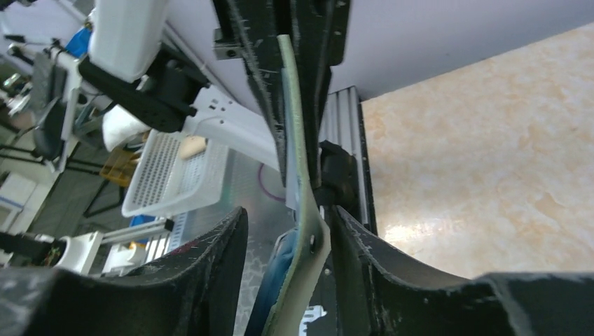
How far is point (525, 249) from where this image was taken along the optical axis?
15.99 inches

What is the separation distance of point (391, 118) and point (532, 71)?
0.252 metres

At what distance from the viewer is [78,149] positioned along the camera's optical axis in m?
3.469

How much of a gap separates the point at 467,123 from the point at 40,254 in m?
1.051

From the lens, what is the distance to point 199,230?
0.730 m

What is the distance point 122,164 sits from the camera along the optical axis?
8.333 ft

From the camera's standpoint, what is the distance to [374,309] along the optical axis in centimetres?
7.0

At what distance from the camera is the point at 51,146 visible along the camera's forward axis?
0.460m

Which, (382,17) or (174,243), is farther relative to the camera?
(174,243)

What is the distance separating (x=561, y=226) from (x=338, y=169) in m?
0.308

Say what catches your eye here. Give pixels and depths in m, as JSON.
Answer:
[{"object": "holder", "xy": [302, 232], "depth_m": 0.097}]

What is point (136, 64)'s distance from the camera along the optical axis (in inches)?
13.19

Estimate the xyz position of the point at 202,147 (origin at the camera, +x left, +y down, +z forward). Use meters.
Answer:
(0.269, -0.065, 0.863)

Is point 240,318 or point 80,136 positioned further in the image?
point 80,136

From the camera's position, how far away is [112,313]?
4.3 centimetres

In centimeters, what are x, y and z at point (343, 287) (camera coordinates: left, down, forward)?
(-1.7, 4.3, 11.0)

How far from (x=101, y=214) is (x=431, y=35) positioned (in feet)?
9.508

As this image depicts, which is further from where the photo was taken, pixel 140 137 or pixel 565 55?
pixel 140 137
